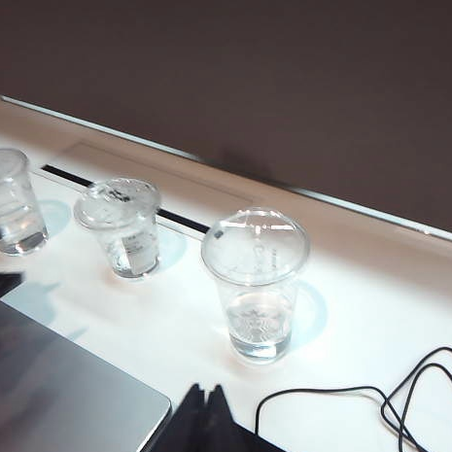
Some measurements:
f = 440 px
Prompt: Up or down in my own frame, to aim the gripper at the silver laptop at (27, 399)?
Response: Move the gripper down.

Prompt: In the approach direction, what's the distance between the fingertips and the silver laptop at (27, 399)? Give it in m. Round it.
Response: Something like 0.21 meters.

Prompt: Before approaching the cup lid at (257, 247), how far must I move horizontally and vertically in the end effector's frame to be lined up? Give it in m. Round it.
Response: Shift 0.01 meters to the right and 0.13 meters down.

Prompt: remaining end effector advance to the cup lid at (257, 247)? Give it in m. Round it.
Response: 0.26 meters.

